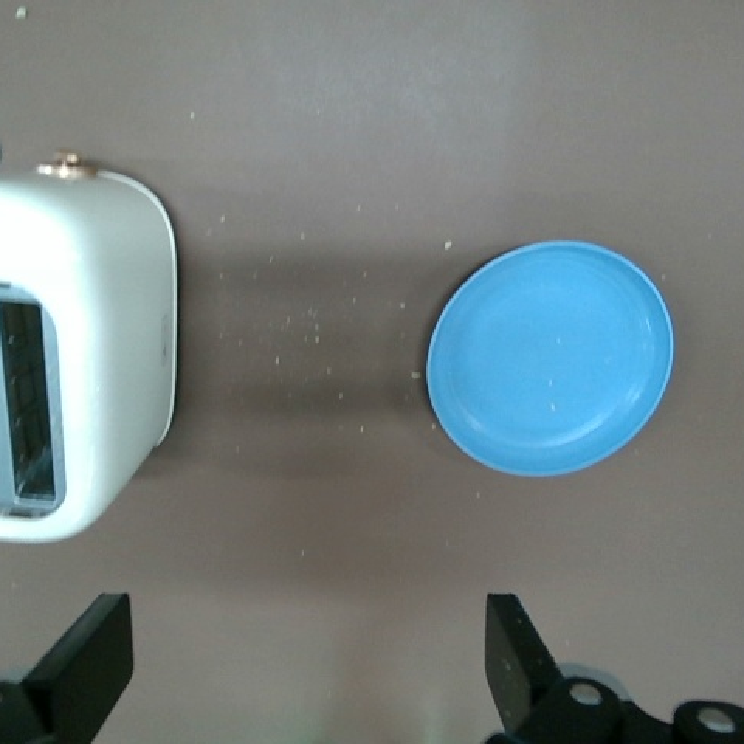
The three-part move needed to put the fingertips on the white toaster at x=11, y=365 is 7.4 inches left, 2.1 inches up and 7.5 inches forward.
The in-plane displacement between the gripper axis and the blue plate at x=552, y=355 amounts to 7.0 inches right and 2.0 inches up.
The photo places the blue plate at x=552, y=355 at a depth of 19.7 inches.
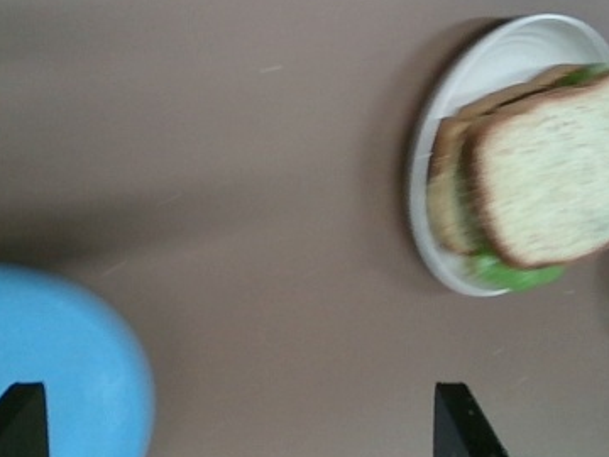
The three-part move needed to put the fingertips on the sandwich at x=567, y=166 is 7.5 inches right, 1.1 inches up and 10.1 inches forward.
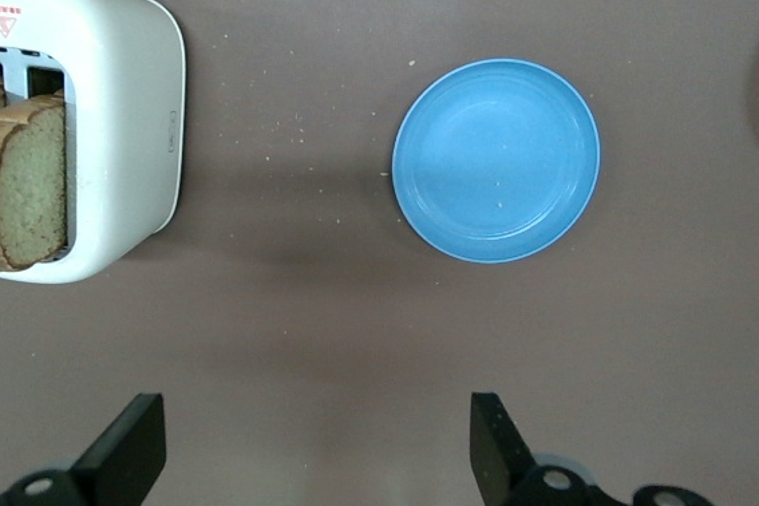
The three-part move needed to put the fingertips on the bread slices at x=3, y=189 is 7.6 inches left, 2.4 inches up and 5.5 inches forward.
